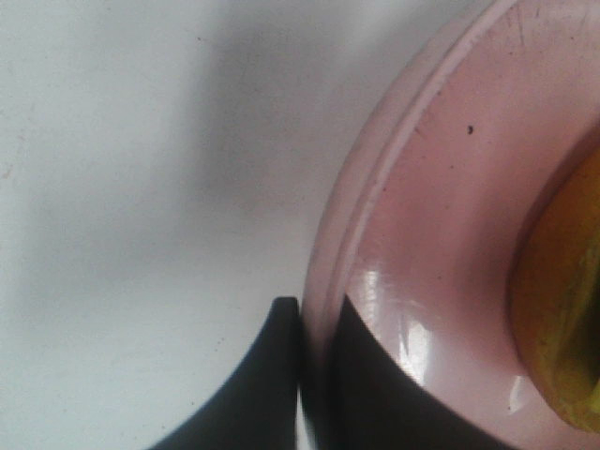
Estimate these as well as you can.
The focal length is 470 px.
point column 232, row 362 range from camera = 18.8 cm
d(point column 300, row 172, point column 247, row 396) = 10.4 cm
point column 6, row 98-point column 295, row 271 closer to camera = Point column 6, row 98
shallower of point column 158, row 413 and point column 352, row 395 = Point column 352, row 395
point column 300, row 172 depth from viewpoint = 16.9 cm
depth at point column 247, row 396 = 7.3 cm
